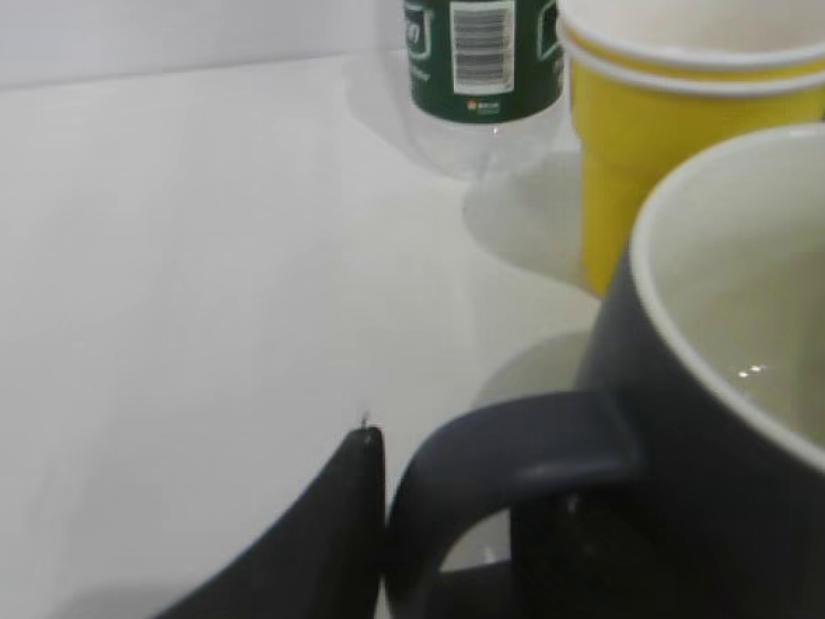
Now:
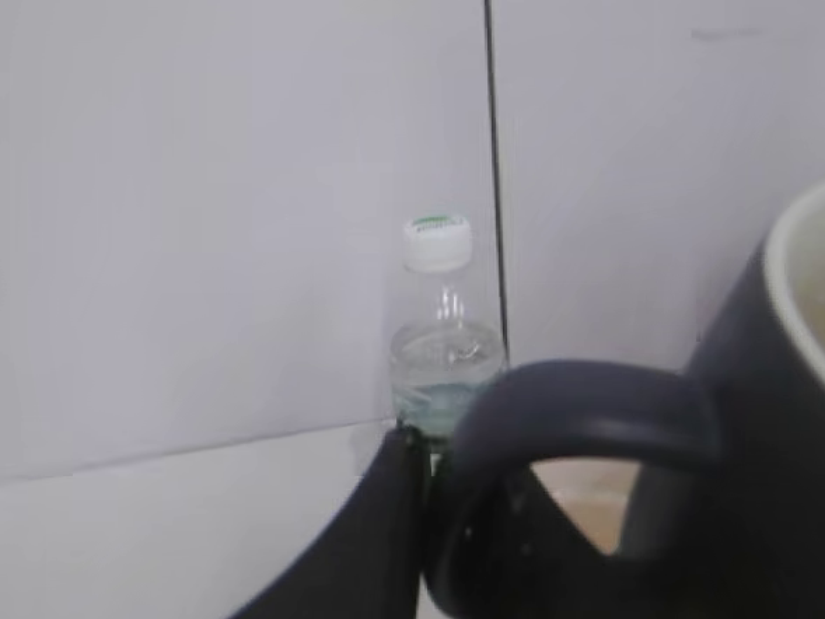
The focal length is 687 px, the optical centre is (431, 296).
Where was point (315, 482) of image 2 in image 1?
[292, 110]
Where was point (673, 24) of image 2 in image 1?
out of view
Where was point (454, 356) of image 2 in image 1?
out of view
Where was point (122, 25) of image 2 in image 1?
out of view
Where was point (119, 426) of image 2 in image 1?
[31, 35]
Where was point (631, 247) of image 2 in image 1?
out of view
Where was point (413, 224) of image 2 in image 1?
out of view
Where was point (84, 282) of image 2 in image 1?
out of view
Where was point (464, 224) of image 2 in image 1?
out of view
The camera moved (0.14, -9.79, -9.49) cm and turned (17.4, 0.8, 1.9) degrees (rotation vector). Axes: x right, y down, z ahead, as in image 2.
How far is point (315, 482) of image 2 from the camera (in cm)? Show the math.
Match in image 1: (292, 110)
Lens distortion: small
Without the rotation = (292, 110) rotated by (-17.4, -0.8, -1.9) degrees = (284, 327)
Shift in y = 327 − 482 = -155 px
Pixels from centre = 327 − 296 = 31 px
Depth = (focal length × move down − pixels from centre × move ahead) ÷ shift = (687 × (-9.79) − 31 × (-9.49)) ÷ (-155) = (-6725.73 − (-294.19)) ÷ (-155) = -6431.54 ÷ (-155) = 41.5 cm
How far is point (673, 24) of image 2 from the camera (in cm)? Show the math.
Match in image 1: out of view, so can't triangulate
Depth by eye ≈ 40.5 cm
